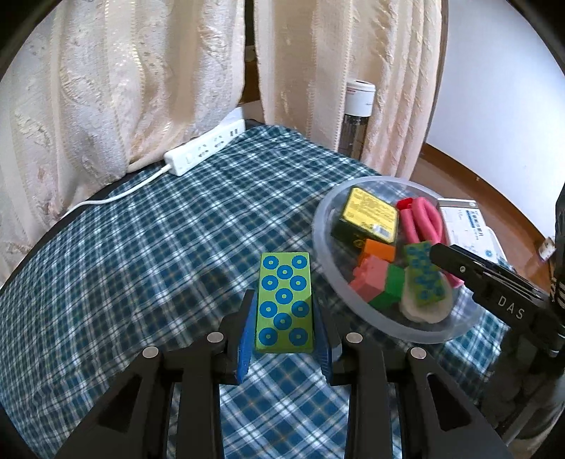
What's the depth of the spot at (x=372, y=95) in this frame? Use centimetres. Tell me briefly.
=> The estimated depth of the spot at (x=372, y=95) from the camera is 47.5cm.
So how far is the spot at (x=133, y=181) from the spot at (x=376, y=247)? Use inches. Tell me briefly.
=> The real-world distance between the spot at (x=133, y=181) and the spot at (x=376, y=247) is approximately 16.9in.
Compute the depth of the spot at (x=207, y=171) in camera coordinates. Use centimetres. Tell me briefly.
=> The distance from the camera to the spot at (x=207, y=171) is 34.8cm.
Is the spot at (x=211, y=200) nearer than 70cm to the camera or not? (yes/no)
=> Yes.
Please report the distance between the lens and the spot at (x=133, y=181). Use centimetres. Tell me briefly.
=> Measured from the camera, the spot at (x=133, y=181) is 34.4cm away.
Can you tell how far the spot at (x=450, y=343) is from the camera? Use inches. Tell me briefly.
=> Along the camera's viewing axis, the spot at (x=450, y=343) is 6.0in out.
